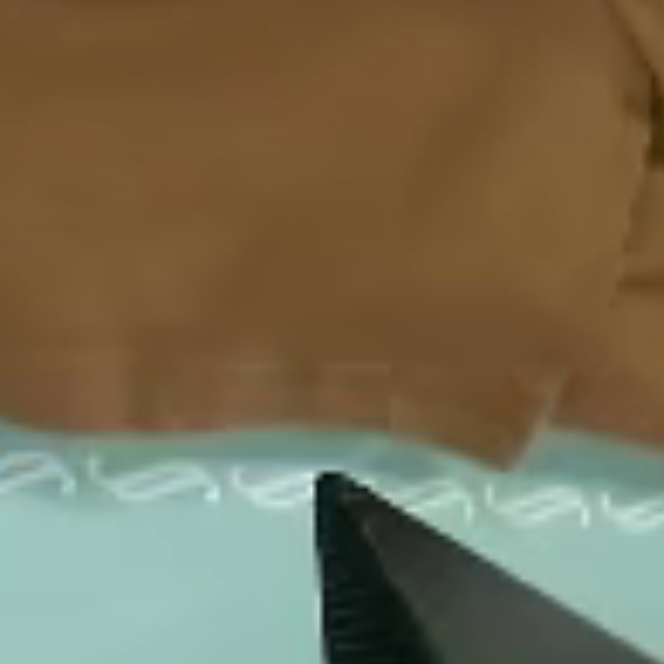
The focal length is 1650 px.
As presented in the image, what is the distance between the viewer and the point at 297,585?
37.4 cm

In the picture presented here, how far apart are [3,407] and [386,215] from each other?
97mm

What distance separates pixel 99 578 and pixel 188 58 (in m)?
0.11

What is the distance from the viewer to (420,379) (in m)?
0.39

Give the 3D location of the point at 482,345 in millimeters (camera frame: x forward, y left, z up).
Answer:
(392, -35, -3)

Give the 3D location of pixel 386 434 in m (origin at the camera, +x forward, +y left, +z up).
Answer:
(0.385, -0.012, -0.024)

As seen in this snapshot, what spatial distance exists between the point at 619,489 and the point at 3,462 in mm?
163

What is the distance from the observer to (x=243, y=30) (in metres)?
0.36

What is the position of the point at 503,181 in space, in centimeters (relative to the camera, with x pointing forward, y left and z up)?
(38.7, -3.9, 3.5)

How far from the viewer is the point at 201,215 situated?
35.0cm

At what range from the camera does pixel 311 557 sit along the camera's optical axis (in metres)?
0.38

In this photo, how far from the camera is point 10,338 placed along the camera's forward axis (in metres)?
0.33

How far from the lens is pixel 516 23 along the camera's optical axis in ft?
1.27

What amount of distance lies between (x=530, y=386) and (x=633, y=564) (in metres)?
0.06

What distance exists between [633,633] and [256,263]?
146 mm

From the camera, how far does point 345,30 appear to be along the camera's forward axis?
0.37 metres

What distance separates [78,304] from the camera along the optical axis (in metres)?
0.33

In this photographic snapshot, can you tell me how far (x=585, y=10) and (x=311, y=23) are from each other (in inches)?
2.83
